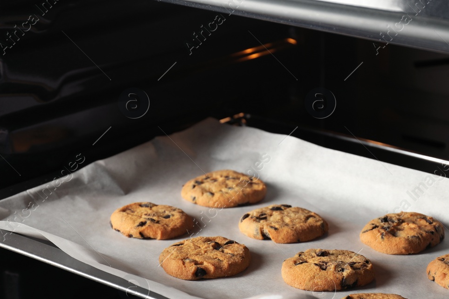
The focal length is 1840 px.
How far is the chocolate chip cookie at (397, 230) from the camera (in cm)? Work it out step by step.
Edges: (359, 234), (444, 234)
True size: about 6.0 cm
Size in pixels = 444 - 359 = 85 px
Distance = focal length * true size / size in pixels = 1840 * 6.0 / 85 = 129.9 cm
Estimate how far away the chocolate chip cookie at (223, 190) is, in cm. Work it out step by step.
Edges: (180, 193), (265, 185)
True size: about 6.4 cm
Size in pixels = sqrt((265 - 180)^2 + (193 - 185)^2) = 85 px
Distance = focal length * true size / size in pixels = 1840 * 6.4 / 85 = 138.5 cm
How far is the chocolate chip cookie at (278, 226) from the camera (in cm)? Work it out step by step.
Edges: (238, 224), (327, 224)
True size: about 6.4 cm
Size in pixels = 327 - 238 = 89 px
Distance = focal length * true size / size in pixels = 1840 * 6.4 / 89 = 132.3 cm
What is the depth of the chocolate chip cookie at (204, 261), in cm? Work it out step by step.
Edges: (159, 261), (250, 254)
True size: about 6.3 cm
Size in pixels = sqrt((250 - 159)^2 + (261 - 254)^2) = 91 px
Distance = focal length * true size / size in pixels = 1840 * 6.3 / 91 = 127.4 cm
